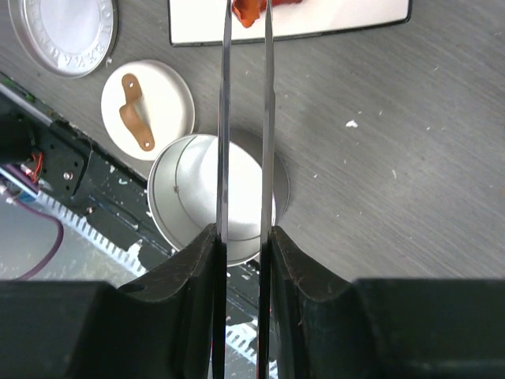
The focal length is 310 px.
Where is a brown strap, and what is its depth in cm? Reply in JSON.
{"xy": [130, 118], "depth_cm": 31.8}
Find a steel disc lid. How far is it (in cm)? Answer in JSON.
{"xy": [67, 35], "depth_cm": 35.6}
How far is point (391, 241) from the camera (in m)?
0.33
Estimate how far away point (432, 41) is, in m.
0.26
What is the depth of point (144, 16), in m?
0.32
